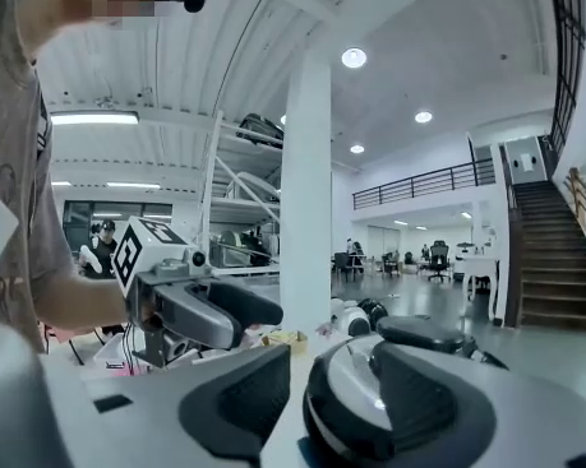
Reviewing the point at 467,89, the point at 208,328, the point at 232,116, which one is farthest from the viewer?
the point at 467,89

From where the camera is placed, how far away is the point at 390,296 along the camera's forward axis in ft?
10.177

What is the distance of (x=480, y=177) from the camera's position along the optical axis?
4054 millimetres

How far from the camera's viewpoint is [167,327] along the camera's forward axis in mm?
155

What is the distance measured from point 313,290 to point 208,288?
939mm

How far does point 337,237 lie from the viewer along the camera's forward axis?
23.979 ft

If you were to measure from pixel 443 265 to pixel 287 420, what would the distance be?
554.2 cm

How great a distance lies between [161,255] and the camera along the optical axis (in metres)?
0.200

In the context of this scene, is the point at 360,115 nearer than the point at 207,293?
No

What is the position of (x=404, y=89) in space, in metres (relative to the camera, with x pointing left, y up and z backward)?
(-2.745, 3.972, -3.969)

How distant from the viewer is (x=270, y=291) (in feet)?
4.387

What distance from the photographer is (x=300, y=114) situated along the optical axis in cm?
116.9

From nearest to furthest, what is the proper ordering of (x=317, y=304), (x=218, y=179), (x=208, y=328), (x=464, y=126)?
(x=208, y=328)
(x=317, y=304)
(x=218, y=179)
(x=464, y=126)

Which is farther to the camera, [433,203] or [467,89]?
[433,203]

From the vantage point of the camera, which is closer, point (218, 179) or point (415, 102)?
point (218, 179)

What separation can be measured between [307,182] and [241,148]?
22.61 inches

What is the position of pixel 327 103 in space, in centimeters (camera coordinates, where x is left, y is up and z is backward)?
(-21.5, 95.7, -126.2)

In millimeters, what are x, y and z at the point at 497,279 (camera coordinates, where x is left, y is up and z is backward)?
(-2314, -498, -1406)

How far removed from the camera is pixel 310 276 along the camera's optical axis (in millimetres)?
1101

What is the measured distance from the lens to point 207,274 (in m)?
0.246

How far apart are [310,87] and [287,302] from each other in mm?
1469

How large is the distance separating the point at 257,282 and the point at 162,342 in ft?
4.208

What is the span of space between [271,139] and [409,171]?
21.760ft
